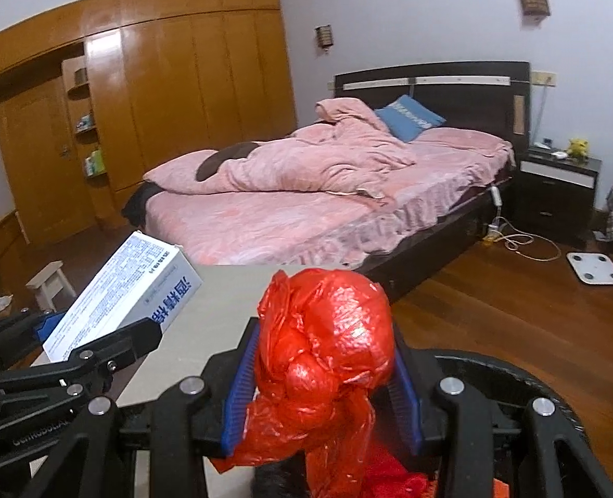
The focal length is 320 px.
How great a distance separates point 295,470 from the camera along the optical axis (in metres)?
0.27

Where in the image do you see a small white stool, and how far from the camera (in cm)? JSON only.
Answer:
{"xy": [48, 280], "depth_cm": 153.8}

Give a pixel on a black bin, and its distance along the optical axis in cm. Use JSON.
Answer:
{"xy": [503, 366], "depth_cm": 31.5}

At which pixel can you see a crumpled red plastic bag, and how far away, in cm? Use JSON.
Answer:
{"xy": [321, 314], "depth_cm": 9.3}

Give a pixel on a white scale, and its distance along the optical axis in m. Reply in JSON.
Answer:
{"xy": [595, 267], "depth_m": 1.110}

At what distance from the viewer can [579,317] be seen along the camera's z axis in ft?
2.97

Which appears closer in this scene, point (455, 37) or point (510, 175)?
point (510, 175)

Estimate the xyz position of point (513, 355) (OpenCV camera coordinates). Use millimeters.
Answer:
(703, 367, 878)

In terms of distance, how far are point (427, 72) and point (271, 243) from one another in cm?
199.6

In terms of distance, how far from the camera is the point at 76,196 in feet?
9.58

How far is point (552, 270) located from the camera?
1205 millimetres

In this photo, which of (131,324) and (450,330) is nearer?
(131,324)

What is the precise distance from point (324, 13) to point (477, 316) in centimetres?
312.0

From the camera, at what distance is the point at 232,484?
0.26 metres

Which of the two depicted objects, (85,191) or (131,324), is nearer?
(131,324)

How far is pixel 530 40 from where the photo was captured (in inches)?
51.34

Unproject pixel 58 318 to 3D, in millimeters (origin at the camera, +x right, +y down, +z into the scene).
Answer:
(-154, 43, 150)

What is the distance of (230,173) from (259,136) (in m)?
2.33

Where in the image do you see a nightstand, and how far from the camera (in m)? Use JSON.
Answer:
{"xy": [558, 189], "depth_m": 1.293}

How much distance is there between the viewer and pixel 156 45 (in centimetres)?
249.7

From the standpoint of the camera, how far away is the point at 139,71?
250.8cm

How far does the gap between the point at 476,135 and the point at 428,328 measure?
1.35 meters
